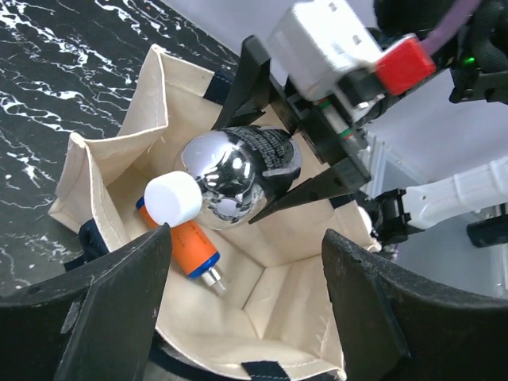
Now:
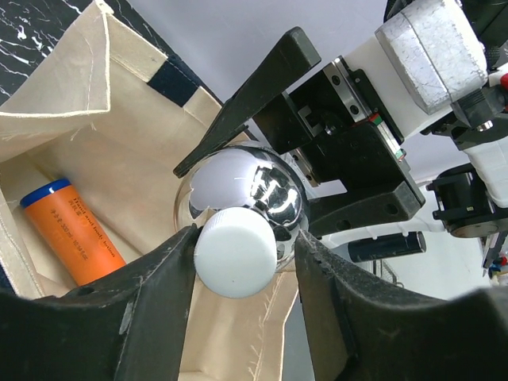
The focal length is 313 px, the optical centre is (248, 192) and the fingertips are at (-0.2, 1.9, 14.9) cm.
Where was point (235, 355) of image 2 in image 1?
[307, 325]
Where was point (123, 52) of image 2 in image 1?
[179, 78]
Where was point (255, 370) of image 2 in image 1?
[323, 337]
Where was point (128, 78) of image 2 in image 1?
[187, 97]
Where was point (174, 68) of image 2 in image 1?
[221, 80]
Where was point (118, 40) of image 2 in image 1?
[173, 70]
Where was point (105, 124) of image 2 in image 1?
[181, 136]
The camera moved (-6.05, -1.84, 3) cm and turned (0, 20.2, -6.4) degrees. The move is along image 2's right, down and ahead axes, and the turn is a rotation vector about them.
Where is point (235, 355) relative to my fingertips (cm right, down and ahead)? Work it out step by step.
Same point in image 1: (307, 325)
Lens distortion: small
With the camera's turn undone = (307, 325) rotated by (0, -20.2, 6.4) degrees = (180, 325)
Shift in x = 180 - 235 = -55 px
Pixels from centre = 180 - 248 = -68 px
Depth = (focal length · move right - pixels from centre · move ahead) / shift = (313 · (-6.05) - (-68) · 3) / (-55) = (-1893.65 - (-204)) / (-55) = -1689.65 / (-55) = 30.7 cm
Right of the camera ≈ -1.3 cm
Down from the camera ≈ 16.2 cm
From the fingertips = (right, down, depth) - fingertips = (-1.3, 16.2, 30.7) - (-0.2, 1.9, 14.9) = (-1.1, 14.3, 15.8) cm
Between the fingers? no
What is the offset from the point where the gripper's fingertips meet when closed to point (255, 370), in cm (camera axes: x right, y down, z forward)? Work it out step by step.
Same point in image 1: (323, 337)
Lens distortion: small
With the camera's turn undone = (323, 337) rotated by (0, -20.2, 6.4) degrees = (195, 336)
Shift in x = 195 - 255 = -60 px
Pixels from centre = 195 - 248 = -53 px
Depth = (focal length · move right - pixels from centre · move ahead) / shift = (313 · (-6.05) - (-53) · 3) / (-60) = (-1893.65 - (-159)) / (-60) = -1734.65 / (-60) = 28.9 cm
Right of the camera ≈ 0.7 cm
Down from the camera ≈ 16.7 cm
From the fingertips = (right, down, depth) - fingertips = (0.7, 16.7, 28.9) - (-0.2, 1.9, 14.9) = (0.9, 14.8, 14.0) cm
Between the fingers? no
